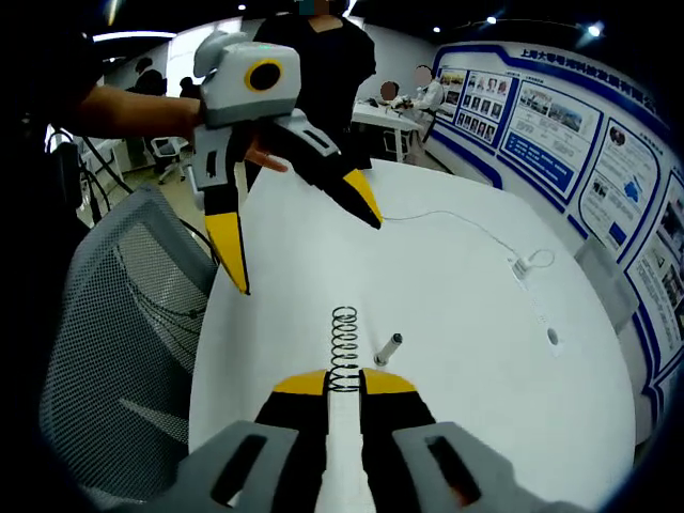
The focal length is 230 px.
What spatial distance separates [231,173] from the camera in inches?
5.15

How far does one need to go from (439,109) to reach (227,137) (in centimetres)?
443.0

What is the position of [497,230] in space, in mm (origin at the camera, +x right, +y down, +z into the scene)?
(428, -97, 528)

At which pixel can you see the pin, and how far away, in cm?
(387,346), 21.5 cm

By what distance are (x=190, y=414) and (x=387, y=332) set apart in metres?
0.255

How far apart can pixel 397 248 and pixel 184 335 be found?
1.207 ft

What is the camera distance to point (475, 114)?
2294mm

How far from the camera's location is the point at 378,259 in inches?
14.26

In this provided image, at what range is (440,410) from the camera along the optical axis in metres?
0.202

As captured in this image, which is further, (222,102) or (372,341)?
(372,341)

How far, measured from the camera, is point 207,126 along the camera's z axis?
0.122 m

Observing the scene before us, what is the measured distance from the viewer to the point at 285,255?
1.103ft

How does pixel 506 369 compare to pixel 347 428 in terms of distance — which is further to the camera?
pixel 506 369

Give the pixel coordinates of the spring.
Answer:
(342,346)

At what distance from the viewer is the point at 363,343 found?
25.6 cm

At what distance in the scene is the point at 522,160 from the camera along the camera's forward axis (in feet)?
5.622

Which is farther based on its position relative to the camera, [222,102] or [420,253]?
[420,253]

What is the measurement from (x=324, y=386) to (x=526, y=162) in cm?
276.2

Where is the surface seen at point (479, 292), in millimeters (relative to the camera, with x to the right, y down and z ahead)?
(234, 49, 345)

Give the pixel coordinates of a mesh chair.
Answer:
(129, 322)
